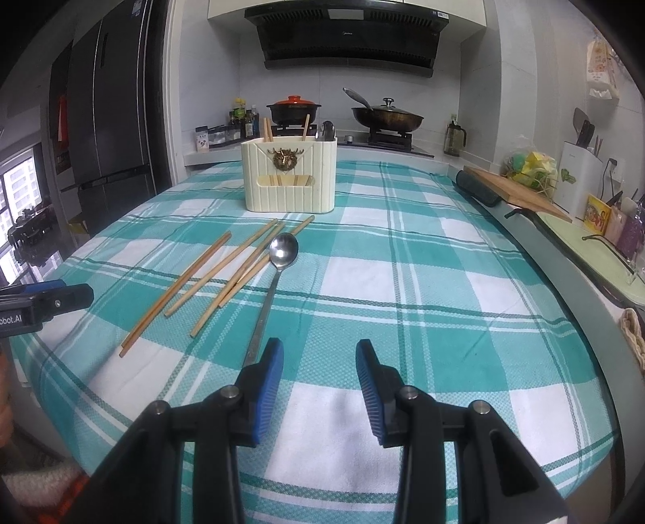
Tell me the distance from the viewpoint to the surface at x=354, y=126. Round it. 117 cm
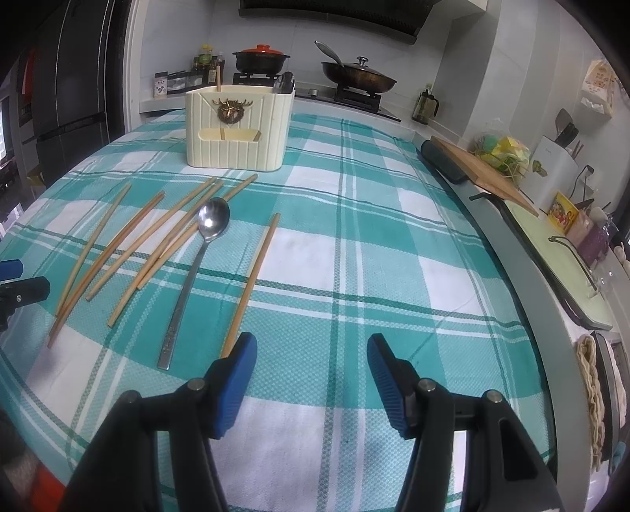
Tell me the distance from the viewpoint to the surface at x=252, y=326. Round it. 17 cm
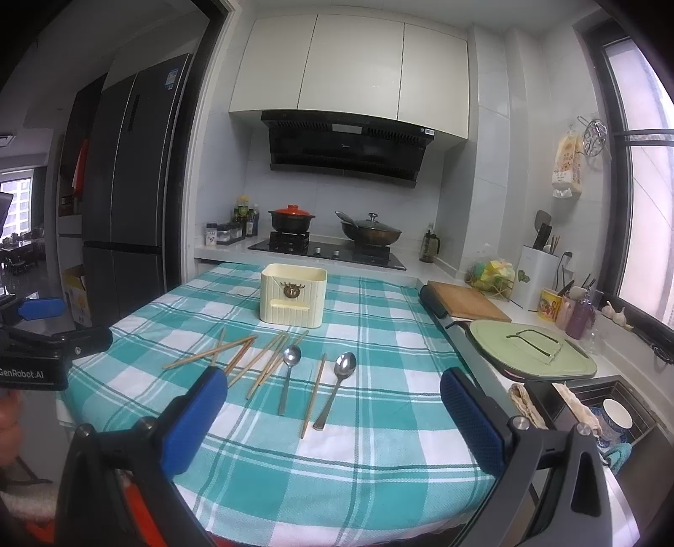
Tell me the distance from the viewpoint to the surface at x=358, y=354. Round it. 55 cm
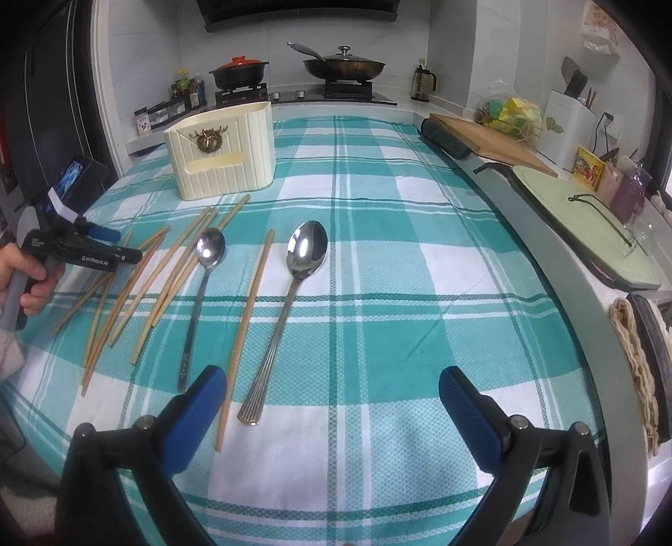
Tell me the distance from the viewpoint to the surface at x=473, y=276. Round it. 25 cm
